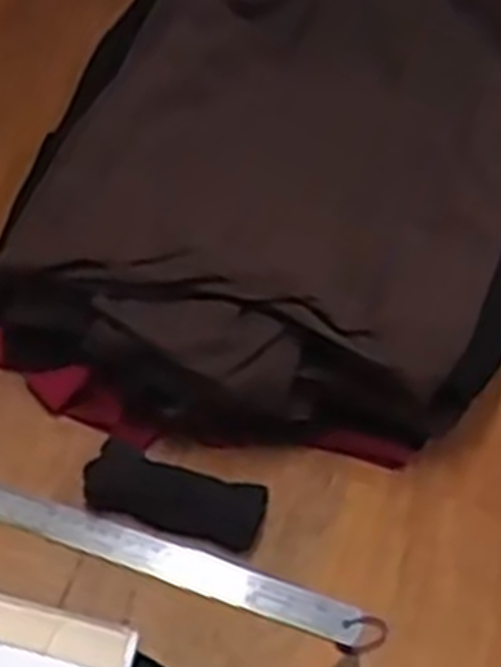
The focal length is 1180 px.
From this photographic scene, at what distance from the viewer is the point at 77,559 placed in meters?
0.801

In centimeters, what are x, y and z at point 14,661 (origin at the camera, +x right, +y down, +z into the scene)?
(-11.9, 16.6, 58.0)

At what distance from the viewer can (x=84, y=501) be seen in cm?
82.3

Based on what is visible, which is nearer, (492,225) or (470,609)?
(470,609)

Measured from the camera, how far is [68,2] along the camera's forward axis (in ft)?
3.868

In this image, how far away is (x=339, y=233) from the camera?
2.748 ft

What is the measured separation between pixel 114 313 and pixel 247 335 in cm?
9.2

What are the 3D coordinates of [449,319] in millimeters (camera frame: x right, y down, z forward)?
(141, -9, 862)

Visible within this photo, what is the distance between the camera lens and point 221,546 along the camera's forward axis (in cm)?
81.2

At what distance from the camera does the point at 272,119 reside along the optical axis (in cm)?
104.1

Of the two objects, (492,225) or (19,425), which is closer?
(19,425)

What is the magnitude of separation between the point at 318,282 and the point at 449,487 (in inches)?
7.34

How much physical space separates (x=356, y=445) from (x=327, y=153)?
29.9 centimetres

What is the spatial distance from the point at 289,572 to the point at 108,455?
5.89 inches

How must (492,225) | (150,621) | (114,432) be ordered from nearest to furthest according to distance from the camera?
(150,621) → (114,432) → (492,225)

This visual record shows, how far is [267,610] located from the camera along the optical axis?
2.595 feet

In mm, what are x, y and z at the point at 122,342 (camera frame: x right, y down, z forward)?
(-89, 7, 820)

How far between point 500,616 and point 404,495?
0.108 metres

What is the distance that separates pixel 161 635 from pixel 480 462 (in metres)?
0.277

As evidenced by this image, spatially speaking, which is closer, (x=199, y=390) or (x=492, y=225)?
(x=199, y=390)

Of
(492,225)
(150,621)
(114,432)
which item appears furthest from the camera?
(492,225)

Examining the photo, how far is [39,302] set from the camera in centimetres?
84.1

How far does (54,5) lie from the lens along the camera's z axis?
1.175m
